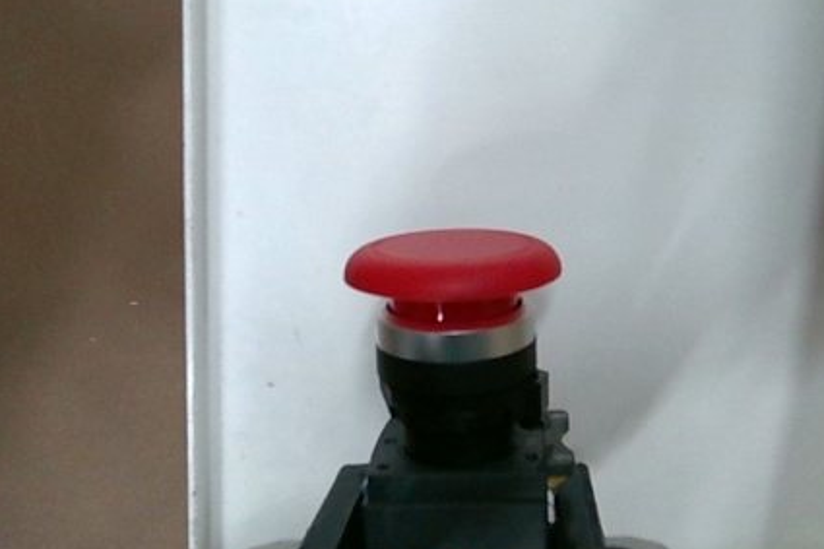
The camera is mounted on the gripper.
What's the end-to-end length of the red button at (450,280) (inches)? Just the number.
1.5

